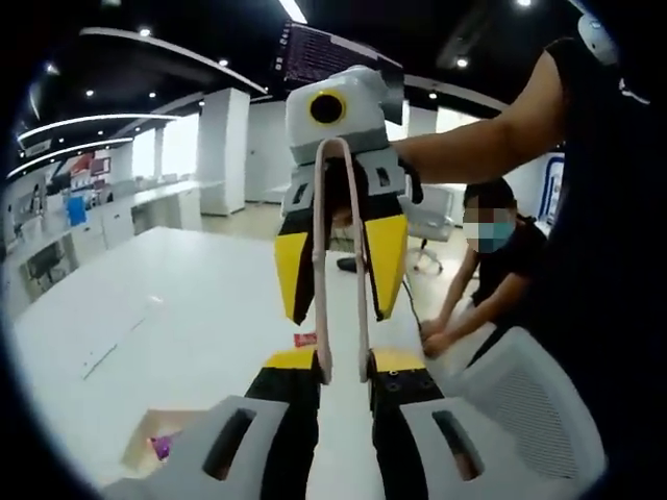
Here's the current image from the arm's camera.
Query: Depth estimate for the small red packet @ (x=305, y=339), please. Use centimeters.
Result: 36.7 centimeters
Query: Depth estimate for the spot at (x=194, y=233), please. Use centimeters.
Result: 80.7 centimeters
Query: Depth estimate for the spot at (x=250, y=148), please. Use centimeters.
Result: 431.5 centimeters
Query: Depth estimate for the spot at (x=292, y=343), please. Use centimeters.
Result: 36.5 centimeters
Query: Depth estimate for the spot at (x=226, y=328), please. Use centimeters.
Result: 36.8 centimeters
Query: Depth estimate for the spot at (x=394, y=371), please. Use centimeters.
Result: 8.1 centimeters
